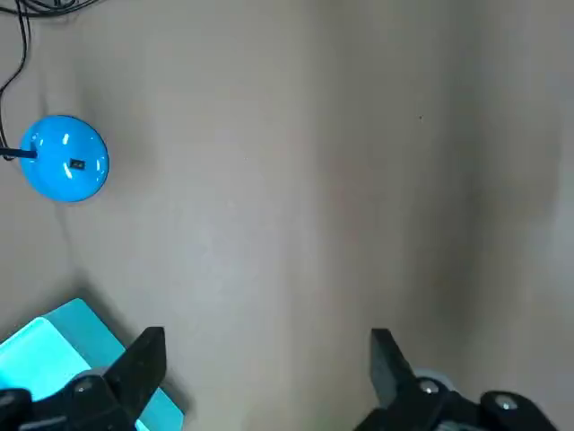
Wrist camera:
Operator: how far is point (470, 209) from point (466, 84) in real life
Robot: 211 millimetres
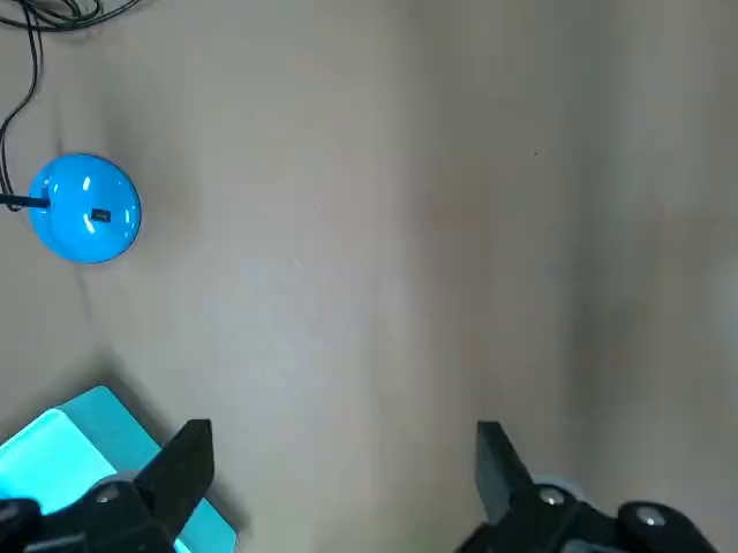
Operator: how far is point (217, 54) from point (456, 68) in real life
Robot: 304 millimetres
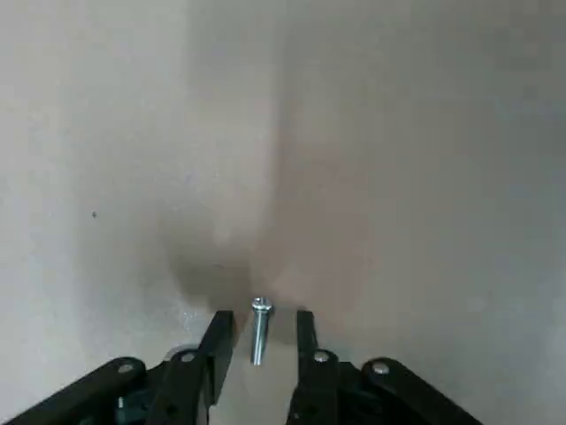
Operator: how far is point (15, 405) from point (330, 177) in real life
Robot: 184 millimetres
